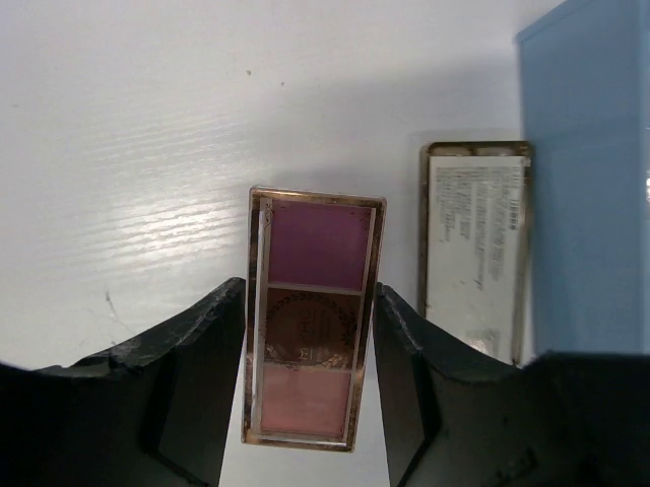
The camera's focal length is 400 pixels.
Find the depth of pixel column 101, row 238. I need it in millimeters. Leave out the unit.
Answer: 186
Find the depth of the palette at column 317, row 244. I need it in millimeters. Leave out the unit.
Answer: 140
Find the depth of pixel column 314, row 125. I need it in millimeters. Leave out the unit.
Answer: 184
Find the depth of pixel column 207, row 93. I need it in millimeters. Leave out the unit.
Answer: 179
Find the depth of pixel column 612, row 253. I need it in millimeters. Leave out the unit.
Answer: 147
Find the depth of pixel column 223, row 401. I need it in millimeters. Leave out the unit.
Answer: 110
